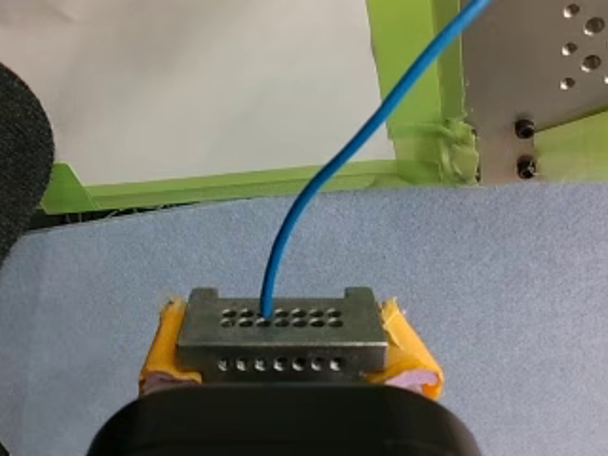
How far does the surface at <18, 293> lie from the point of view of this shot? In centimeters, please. 49.1 cm.
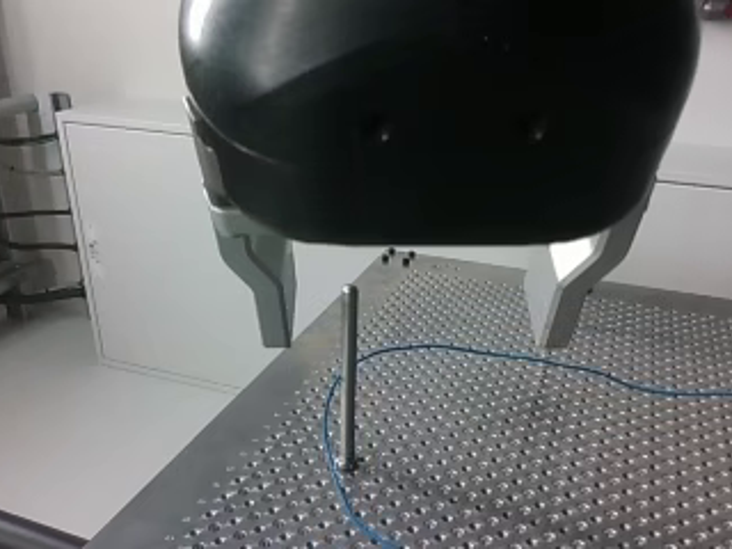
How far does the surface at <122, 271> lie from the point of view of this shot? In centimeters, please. 180.6 cm.
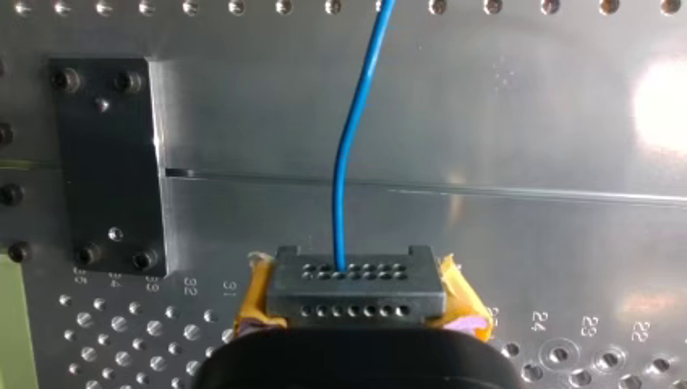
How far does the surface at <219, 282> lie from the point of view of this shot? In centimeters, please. 23.3 cm.
